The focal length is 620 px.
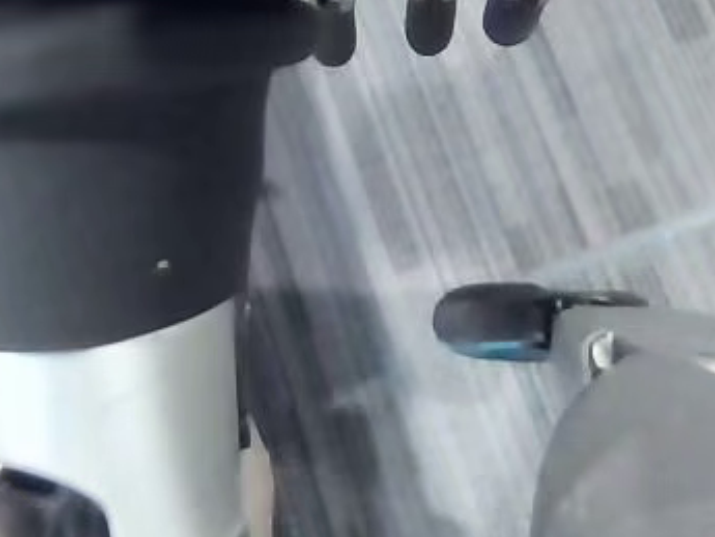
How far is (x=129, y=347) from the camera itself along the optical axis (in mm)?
61

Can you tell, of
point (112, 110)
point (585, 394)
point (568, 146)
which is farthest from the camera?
point (568, 146)

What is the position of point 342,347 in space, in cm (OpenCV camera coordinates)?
(-1.4, 7.4, 61.6)

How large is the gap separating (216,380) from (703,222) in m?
0.57

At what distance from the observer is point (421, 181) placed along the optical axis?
60.1 cm

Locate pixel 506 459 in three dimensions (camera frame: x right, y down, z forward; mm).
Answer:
(131, 165, 576)

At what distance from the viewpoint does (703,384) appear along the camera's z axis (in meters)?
0.22

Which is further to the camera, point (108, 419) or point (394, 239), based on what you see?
point (394, 239)

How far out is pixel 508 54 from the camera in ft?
1.92

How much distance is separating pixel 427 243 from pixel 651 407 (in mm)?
396

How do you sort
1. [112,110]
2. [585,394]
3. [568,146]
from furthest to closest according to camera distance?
[568,146] > [585,394] > [112,110]

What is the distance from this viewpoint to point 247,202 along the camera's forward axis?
0.07 metres

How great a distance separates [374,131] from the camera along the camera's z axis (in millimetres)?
614

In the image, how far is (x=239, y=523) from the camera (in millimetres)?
78

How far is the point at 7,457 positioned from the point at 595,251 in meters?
0.56

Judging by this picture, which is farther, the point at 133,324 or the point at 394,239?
the point at 394,239

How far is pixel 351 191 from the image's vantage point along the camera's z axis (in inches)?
24.34

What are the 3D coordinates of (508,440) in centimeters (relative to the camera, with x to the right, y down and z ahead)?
(13.3, 15.0, 57.6)

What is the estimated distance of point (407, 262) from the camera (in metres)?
0.60

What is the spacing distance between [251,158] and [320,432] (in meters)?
0.58

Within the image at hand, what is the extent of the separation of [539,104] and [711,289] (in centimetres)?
21.6

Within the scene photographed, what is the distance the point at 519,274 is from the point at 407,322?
0.368ft

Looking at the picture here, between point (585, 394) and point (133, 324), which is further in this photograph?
point (585, 394)
